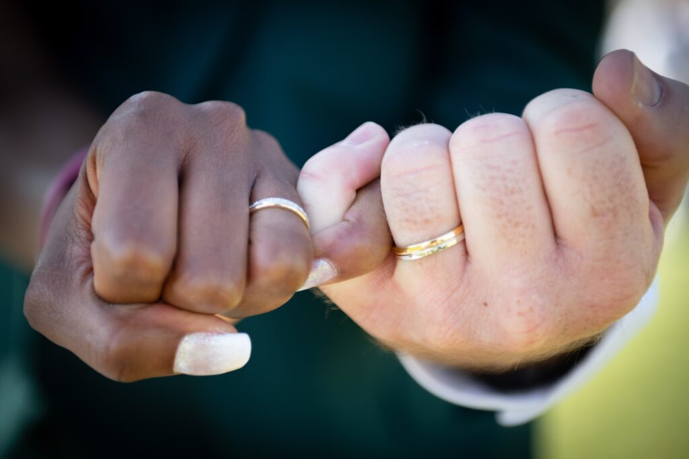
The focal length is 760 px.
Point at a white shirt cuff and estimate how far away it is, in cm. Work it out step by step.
Location: (542, 394)
Edges: (430, 392), (652, 316)
Apparent span = √((652 − 430)² + (392 − 316)²) = 235 px
Actual span ≈ 8.5 cm
Depth = focal length × actual span ÷ apparent span = 760 × 8.5 ÷ 235 = 27.5 cm
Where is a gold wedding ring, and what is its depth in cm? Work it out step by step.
Location: (430, 245)
Edges: (397, 257), (463, 234)
Apparent span = √((463 − 397)² + (257 − 234)²) = 70 px
Actual span ≈ 1.9 cm
Depth = focal length × actual span ÷ apparent span = 760 × 1.9 ÷ 70 = 20.6 cm
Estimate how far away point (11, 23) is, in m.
0.374
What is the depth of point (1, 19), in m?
0.370
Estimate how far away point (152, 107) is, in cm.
19.8
